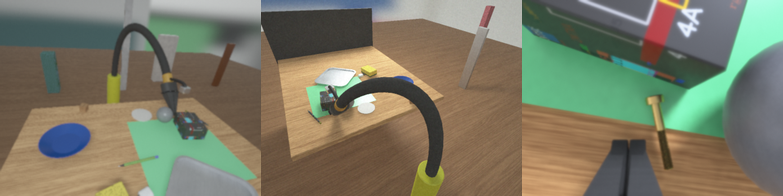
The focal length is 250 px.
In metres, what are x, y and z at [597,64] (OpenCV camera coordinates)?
(-0.028, -0.017, 0.126)

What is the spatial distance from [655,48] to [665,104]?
0.170 ft

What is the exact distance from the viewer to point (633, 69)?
0.404ft

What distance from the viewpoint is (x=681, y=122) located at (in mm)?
127

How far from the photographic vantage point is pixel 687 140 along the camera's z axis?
12.8cm

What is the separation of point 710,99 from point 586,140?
0.219 ft

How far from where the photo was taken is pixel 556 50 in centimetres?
12.4

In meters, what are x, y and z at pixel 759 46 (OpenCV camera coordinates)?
(0.058, -0.028, 0.134)

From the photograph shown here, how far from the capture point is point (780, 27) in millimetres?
136

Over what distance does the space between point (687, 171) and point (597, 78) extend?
6.6 centimetres

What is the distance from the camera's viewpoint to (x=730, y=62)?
13.2 centimetres

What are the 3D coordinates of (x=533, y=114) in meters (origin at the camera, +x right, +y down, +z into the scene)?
(-0.059, 0.008, 0.122)

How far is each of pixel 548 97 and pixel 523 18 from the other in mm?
39

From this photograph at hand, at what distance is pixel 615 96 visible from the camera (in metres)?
0.125

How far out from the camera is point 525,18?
0.322 ft

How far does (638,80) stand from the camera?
0.127 metres

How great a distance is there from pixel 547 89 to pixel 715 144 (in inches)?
3.55

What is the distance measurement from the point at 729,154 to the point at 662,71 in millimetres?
59

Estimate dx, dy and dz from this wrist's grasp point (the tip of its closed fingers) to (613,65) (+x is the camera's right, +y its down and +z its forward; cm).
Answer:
(-0.9, -4.1, 0.8)
